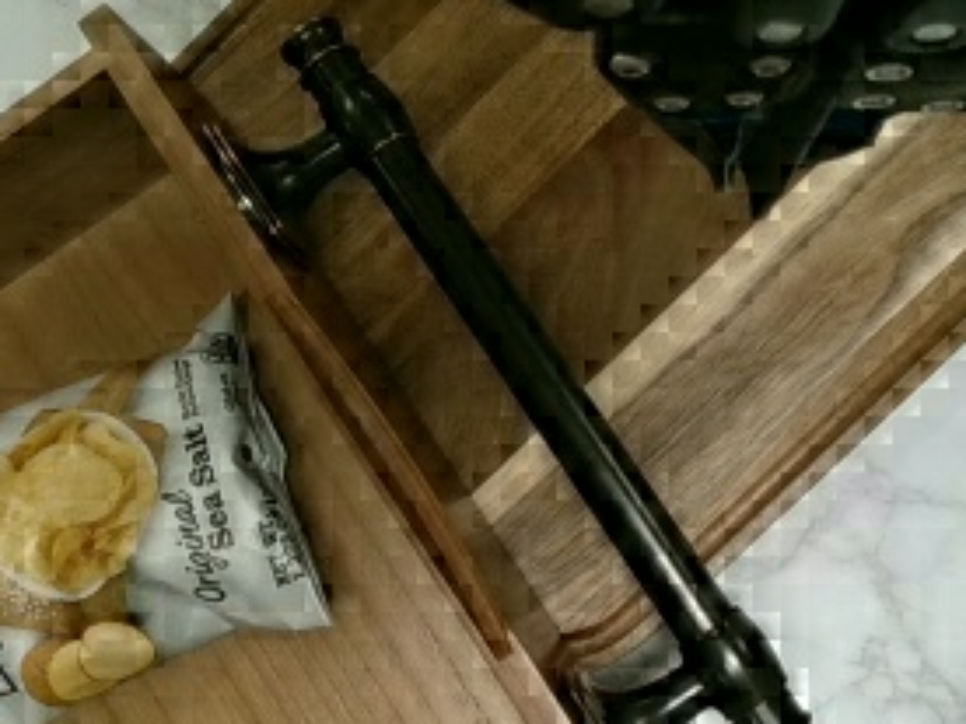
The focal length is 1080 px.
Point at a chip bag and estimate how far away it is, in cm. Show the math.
Pixel: (75, 536)
Edge pixels: (6, 414), (119, 681)
Apparent size = sqrt((119 - 6)^2 + (681 - 414)^2) = 290 px
Physical size: about 10.8 cm
Distance = focal length * physical size / apparent size = 1080 * 10.8 / 290 = 40.2 cm
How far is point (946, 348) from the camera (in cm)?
42.2
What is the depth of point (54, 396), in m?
0.41
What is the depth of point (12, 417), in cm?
40.6
